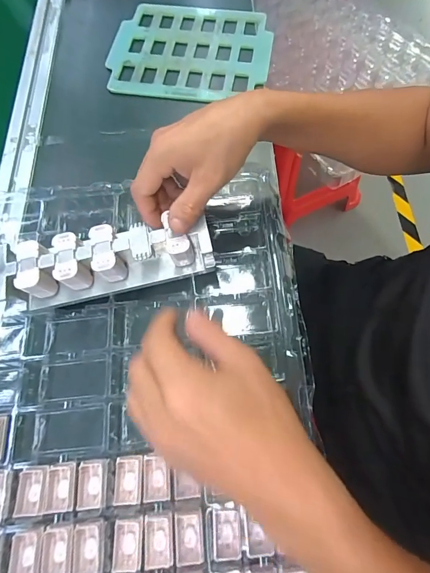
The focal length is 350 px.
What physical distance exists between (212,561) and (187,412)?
0.565 ft

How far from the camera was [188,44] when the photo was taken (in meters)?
0.466

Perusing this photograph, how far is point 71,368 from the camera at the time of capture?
361mm

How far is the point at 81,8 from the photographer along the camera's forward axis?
590 millimetres

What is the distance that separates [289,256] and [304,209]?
0.707m

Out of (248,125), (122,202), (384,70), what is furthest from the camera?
(384,70)

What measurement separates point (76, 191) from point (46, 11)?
0.359 metres

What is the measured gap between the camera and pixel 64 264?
1.027 feet

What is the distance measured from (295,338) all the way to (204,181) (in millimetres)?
175

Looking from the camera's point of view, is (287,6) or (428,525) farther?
(287,6)

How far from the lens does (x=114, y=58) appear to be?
462 millimetres

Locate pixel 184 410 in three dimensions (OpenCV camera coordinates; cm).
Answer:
(-1.5, 6.4, 19.8)

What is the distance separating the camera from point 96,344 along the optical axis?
0.364 metres

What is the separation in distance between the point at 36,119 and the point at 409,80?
2.320 ft

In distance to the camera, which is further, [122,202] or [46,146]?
[46,146]

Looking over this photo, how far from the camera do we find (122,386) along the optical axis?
35.3cm

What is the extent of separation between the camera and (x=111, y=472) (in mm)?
319

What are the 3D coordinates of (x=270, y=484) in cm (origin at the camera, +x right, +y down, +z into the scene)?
(3.0, 10.1, 19.5)

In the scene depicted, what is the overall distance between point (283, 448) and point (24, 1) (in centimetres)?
139.4

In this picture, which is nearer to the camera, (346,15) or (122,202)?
(122,202)

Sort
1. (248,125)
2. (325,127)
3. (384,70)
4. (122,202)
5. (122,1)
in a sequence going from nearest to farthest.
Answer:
(248,125), (325,127), (122,202), (122,1), (384,70)

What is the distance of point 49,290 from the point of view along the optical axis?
33.8cm

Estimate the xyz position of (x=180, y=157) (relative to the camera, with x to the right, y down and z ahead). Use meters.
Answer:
(-0.028, -0.108, 0.275)
